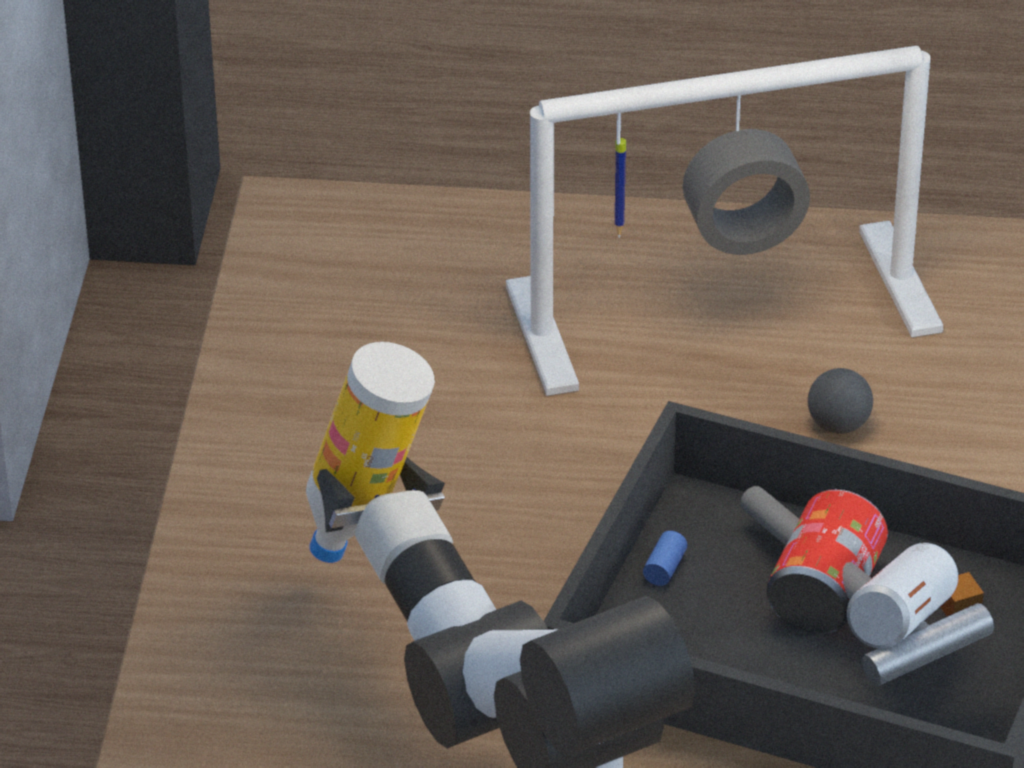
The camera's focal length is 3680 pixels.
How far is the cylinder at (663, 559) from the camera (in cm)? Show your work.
Physical span ≈ 5.0 cm
Edges: (652, 582), (678, 533)
Span in the image = sqrt((678 - 652)^2 + (582 - 533)^2) = 55 px
Distance = focal length * physical span / span in the image = 3680 * 5.0 / 55 = 334.5 cm
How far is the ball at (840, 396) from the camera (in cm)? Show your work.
Physical span ≈ 5.8 cm
Edges: (840, 368), (840, 433)
Span in the image = 433 - 368 = 65 px
Distance = focal length * physical span / span in the image = 3680 * 5.8 / 65 = 328.4 cm
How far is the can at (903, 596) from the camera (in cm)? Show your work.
Physical span ≈ 5.2 cm
Edges: (881, 571), (924, 619)
Span in the image = sqrt((924 - 881)^2 + (619 - 571)^2) = 64 px
Distance = focal length * physical span / span in the image = 3680 * 5.2 / 64 = 299.0 cm
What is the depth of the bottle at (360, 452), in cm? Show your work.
Physical span ≈ 6.8 cm
Edges: (324, 439), (401, 468)
Span in the image = sqrt((401 - 324)^2 + (468 - 439)^2) = 82 px
Distance = focal length * physical span / span in the image = 3680 * 6.8 / 82 = 305.2 cm
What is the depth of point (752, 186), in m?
4.637
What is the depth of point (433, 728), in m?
2.921
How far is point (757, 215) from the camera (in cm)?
334.3
